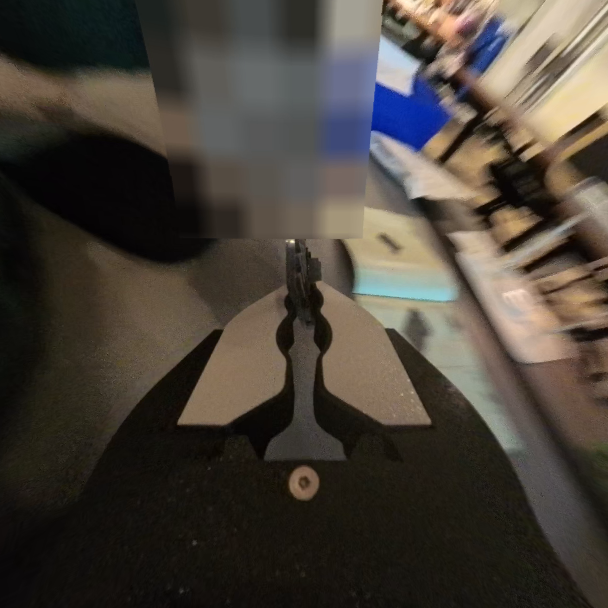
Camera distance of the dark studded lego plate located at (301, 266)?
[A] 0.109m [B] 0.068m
[A] 0.109m
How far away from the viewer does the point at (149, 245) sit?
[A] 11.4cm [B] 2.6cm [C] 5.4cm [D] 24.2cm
[D] 24.2cm
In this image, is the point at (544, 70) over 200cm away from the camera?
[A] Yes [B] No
[A] Yes
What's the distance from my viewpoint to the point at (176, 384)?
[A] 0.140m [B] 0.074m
[B] 0.074m
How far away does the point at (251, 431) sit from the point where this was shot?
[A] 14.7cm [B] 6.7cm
[B] 6.7cm
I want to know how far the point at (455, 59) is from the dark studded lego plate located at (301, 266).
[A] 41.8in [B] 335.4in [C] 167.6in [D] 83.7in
[C] 167.6in
